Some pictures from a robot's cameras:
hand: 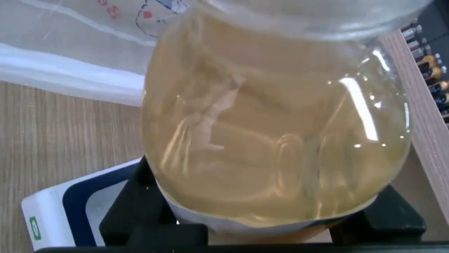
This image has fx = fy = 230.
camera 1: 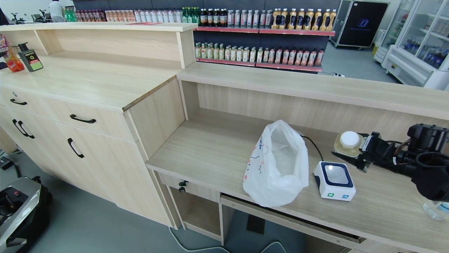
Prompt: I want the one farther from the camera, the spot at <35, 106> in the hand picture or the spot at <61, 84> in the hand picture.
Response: spot at <35, 106> in the hand picture

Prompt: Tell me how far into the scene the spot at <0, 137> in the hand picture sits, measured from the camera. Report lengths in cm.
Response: 19.6

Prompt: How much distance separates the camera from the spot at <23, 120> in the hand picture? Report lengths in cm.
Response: 21.0

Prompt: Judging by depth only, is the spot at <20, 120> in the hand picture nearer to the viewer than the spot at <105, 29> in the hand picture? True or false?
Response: True.

